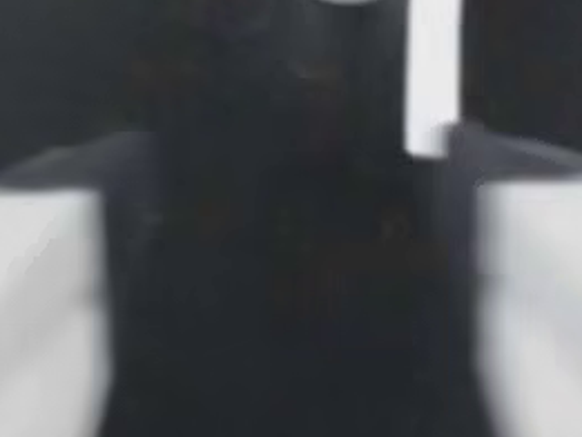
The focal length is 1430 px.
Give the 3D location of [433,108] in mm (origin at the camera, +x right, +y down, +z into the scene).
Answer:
(27, -21, 266)

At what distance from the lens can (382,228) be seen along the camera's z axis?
256 mm

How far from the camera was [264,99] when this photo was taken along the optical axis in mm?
267

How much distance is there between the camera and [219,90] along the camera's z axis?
26.8 centimetres

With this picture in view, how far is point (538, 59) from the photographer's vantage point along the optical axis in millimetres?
269

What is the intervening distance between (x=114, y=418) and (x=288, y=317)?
34 mm

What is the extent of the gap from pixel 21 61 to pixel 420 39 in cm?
7.6

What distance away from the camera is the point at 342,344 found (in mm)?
248

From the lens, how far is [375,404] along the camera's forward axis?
24.4 centimetres

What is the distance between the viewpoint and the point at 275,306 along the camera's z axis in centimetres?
25.1

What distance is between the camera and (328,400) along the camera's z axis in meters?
0.24

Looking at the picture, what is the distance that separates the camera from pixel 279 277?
253mm

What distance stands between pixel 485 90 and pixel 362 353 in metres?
0.06

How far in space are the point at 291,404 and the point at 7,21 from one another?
9.3 cm

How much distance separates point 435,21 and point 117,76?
0.204 ft

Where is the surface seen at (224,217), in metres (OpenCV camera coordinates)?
(-0.012, 0.000, 0.257)

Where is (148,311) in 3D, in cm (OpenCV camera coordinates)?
(-2.5, 1.6, 25.1)
